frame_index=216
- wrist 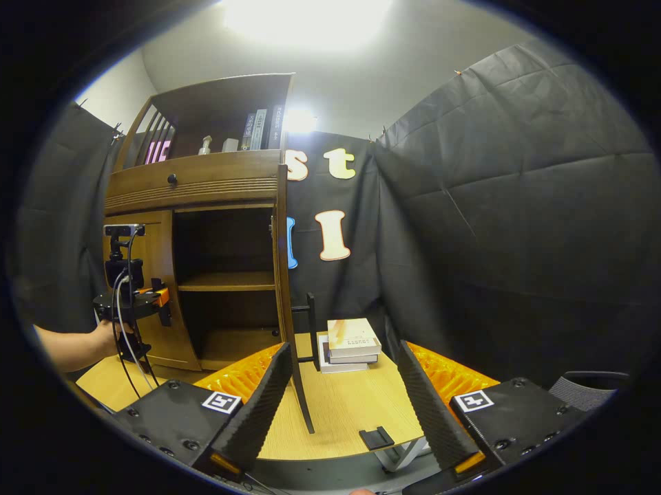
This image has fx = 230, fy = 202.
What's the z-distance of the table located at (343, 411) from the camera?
427 millimeters
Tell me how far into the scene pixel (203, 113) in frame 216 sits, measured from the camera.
681 millimeters
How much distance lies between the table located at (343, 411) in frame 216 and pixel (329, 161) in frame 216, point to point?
1459 millimeters
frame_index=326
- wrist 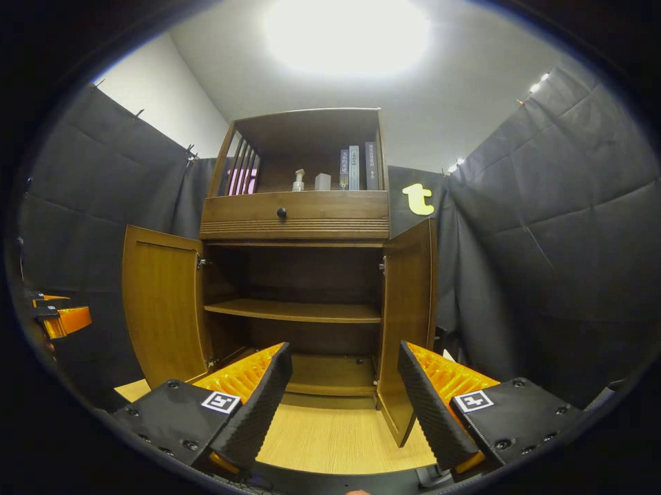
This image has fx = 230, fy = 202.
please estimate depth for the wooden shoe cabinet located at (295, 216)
585 millimeters
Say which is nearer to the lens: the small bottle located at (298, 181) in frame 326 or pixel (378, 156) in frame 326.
Pixel (378, 156) in frame 326
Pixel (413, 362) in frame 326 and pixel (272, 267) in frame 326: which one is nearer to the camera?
Pixel (413, 362) in frame 326
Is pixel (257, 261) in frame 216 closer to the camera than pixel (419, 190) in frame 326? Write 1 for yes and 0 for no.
1
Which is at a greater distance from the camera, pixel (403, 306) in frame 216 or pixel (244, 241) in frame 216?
Pixel (403, 306) in frame 216
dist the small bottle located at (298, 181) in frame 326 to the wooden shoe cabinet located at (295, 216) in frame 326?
348 millimeters
